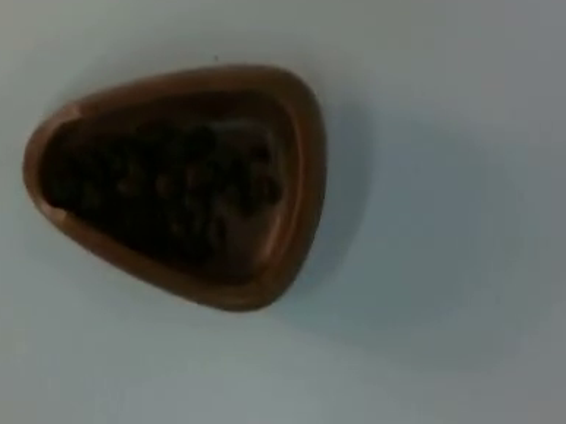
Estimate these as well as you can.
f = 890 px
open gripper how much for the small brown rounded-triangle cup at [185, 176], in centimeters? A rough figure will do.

The small brown rounded-triangle cup at [185, 176]: about 10 cm.

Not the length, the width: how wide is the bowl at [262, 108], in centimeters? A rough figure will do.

Maybe 10 cm.

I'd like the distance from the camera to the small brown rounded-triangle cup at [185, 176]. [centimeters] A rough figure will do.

Roughly 29 cm.

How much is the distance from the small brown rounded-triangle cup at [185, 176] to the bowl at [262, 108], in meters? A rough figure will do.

I'd say 0.03 m.

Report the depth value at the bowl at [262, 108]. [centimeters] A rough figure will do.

About 28 cm.

